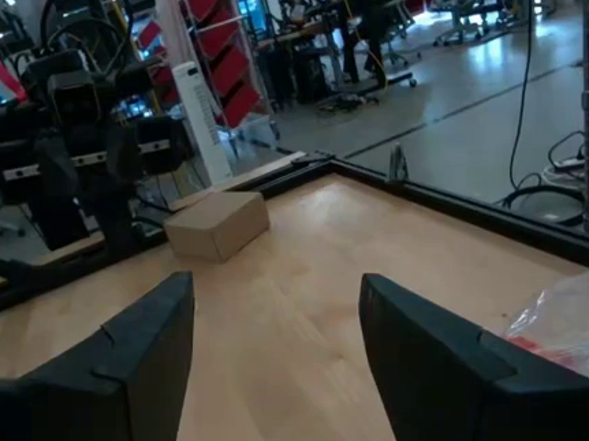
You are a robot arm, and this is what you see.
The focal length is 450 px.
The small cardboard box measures 0.145 metres across.
